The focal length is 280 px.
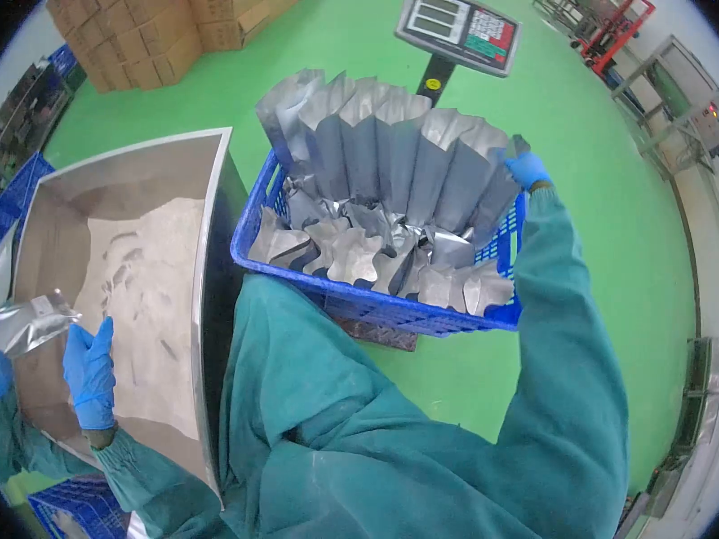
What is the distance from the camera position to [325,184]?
1.935 ft

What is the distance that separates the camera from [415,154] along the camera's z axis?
496 millimetres

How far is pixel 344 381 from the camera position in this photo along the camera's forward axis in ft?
1.383

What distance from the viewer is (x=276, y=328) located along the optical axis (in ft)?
1.350

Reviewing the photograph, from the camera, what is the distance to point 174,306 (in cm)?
78.0

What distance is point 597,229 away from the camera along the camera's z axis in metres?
1.146

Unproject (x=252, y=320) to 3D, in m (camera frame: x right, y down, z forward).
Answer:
(-0.174, 0.081, 0.419)

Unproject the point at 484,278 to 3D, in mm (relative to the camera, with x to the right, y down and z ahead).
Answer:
(348, 25, 715)

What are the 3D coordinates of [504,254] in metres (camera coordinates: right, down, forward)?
(0.365, -0.038, 0.630)

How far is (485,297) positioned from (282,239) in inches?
22.35

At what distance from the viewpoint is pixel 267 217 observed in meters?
0.555

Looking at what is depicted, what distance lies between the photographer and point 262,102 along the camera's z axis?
1.383 feet

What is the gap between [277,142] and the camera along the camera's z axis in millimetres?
473

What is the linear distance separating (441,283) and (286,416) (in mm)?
486
